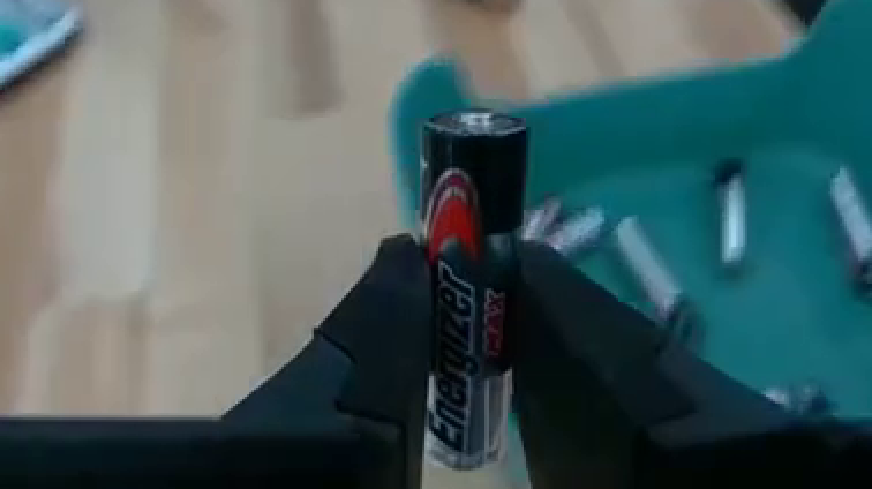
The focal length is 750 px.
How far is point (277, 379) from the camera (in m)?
0.067
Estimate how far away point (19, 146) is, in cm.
34.6
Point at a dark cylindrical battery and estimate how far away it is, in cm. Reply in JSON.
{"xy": [476, 141], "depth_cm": 9.2}
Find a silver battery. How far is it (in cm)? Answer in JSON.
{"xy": [665, 296], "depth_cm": 26.8}
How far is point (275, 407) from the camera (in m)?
0.062
